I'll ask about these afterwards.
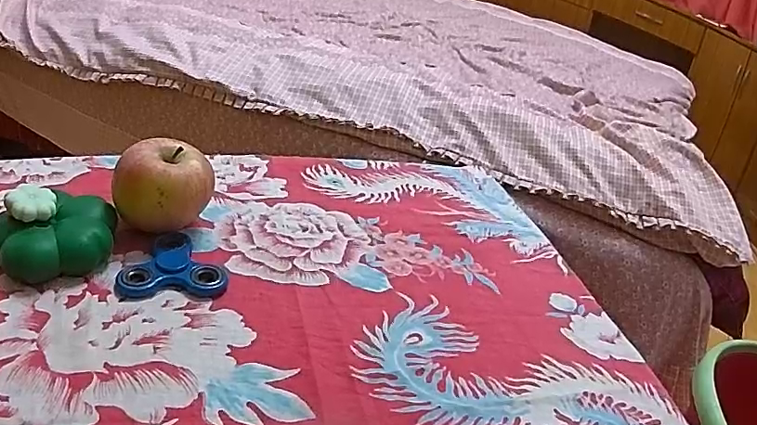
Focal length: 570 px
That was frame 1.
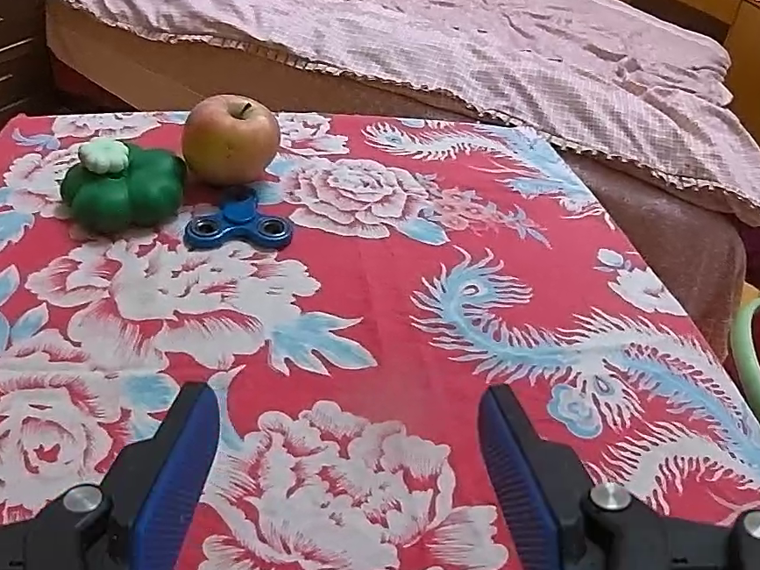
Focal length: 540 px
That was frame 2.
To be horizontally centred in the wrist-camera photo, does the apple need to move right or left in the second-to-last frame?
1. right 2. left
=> 1.
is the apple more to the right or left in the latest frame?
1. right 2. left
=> 2.
